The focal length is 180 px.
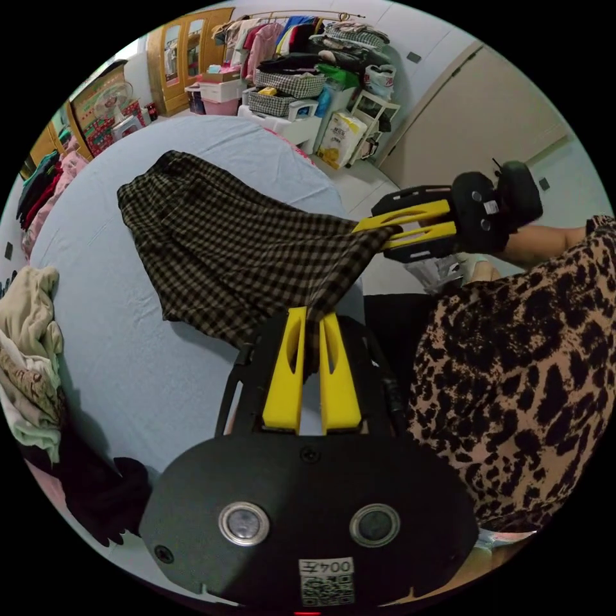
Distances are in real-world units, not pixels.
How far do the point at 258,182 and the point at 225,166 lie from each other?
0.406ft

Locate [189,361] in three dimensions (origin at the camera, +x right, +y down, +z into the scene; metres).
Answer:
(-0.234, 0.092, 0.301)

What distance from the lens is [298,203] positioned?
40.2 centimetres

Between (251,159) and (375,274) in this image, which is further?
(375,274)

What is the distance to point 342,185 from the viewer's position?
158.6 centimetres

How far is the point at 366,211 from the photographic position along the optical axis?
63.22 inches

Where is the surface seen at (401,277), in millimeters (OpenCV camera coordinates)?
(883, -356, 1603)

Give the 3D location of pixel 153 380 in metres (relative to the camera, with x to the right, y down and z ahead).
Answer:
(-0.321, 0.136, 0.273)

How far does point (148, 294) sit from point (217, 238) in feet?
0.64

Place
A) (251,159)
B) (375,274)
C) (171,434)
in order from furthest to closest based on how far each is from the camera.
(375,274)
(251,159)
(171,434)

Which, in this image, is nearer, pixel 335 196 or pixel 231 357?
pixel 231 357

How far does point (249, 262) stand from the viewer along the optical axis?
32.4cm

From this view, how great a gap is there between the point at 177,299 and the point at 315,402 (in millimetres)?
335

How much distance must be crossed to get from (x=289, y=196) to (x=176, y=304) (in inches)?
14.19

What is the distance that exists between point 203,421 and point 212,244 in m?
0.36

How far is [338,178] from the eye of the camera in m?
1.59

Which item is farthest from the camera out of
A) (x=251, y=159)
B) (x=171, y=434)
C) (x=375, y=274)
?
(x=375, y=274)

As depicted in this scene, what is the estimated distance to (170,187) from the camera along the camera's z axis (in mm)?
301

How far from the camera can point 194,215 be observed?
320 millimetres

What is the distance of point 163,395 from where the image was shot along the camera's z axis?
275 mm

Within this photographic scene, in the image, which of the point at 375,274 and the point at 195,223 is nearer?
the point at 195,223

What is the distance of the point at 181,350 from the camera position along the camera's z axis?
0.984 ft

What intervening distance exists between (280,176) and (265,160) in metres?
0.08
